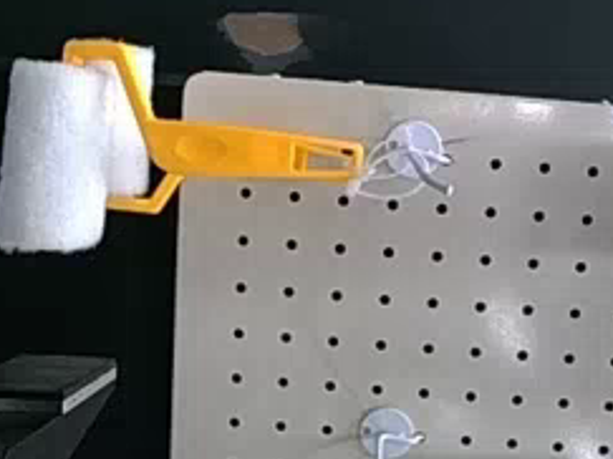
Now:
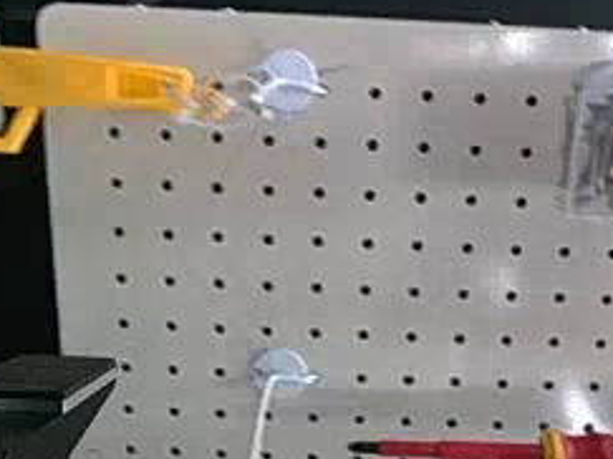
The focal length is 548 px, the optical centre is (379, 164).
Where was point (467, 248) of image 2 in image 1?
[575, 313]
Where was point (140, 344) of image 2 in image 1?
[250, 399]
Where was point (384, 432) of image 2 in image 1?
out of view
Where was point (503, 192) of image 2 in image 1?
[611, 261]
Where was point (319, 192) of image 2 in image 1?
[437, 256]
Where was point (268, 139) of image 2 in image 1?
[392, 204]
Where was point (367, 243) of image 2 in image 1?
[479, 306]
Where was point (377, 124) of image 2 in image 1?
[496, 193]
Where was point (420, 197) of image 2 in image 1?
[532, 263]
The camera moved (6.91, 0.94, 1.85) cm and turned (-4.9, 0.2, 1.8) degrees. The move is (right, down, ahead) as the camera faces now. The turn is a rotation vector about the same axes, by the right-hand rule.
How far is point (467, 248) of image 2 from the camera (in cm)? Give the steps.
Same point in image 1: (575, 313)
Lens distortion: small
With the camera's turn undone = (575, 313) rotated by (4.9, -0.2, -1.8) degrees = (573, 258)
Disparity in x = 573 - 467 = 106 px
Pixels from centre = 573 - 379 = 194 px
Depth = (focal length * move right - pixels from centre * move ahead) / disparity = (548 * 6.91 - 194 * 1.85) / 106 = (3786.68 - 358.9) / 106 = 3427.78 / 106 = 32.3 cm
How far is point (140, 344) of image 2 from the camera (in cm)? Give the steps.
Same point in image 1: (250, 399)
Lens distortion: small
With the camera's turn undone = (250, 399) rotated by (4.9, -0.2, -1.8) degrees = (259, 349)
Disparity in x = 259 - 140 = 119 px
Pixels from centre = 259 - 379 = -120 px
Depth = (focal length * move right - pixels from centre * move ahead) / disparity = (548 * 6.91 - (-120) * 1.85) / 119 = (3786.68 - (-222)) / 119 = 4008.68 / 119 = 33.7 cm
